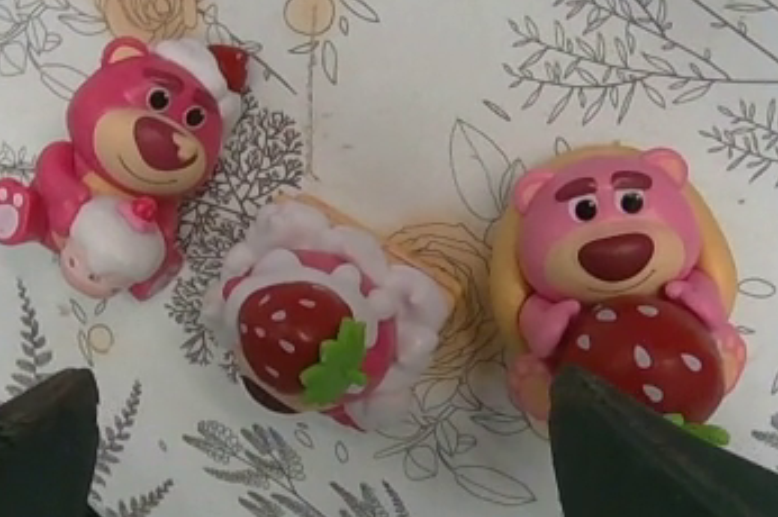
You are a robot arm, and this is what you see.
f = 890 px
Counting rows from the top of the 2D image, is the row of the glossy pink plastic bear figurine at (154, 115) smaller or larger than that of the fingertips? smaller
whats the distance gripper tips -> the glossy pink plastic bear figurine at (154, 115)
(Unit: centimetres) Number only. 8.4
